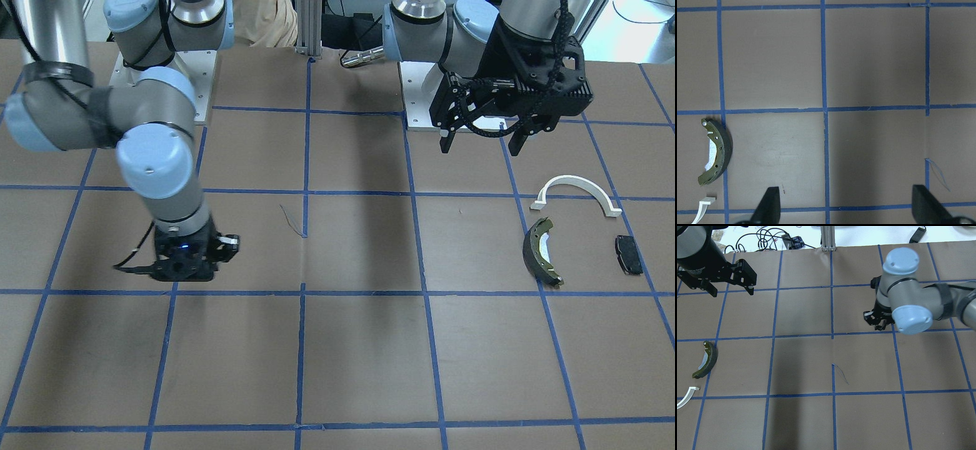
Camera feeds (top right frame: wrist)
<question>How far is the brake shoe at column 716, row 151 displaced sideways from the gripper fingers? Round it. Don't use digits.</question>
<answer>twenty-seven centimetres left</answer>
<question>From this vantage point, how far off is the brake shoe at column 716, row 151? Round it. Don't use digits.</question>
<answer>fifty centimetres</answer>
